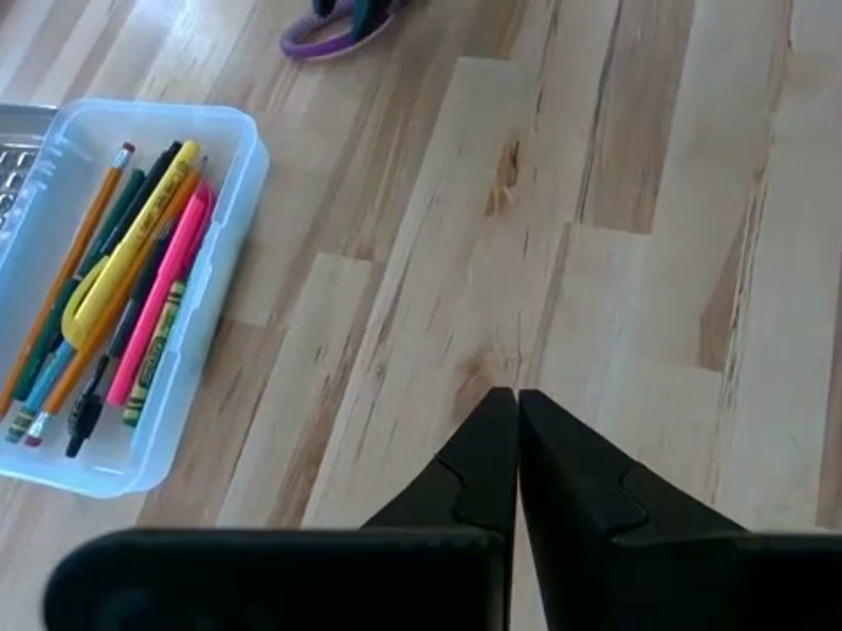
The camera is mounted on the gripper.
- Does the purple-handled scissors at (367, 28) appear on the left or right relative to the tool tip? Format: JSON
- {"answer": "left"}
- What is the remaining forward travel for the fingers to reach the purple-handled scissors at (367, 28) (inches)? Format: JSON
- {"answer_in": 12.1}
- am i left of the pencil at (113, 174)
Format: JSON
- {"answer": false}
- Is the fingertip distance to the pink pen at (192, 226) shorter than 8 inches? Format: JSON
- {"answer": false}
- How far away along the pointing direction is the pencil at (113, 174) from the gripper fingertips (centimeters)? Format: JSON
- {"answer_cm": 26.6}
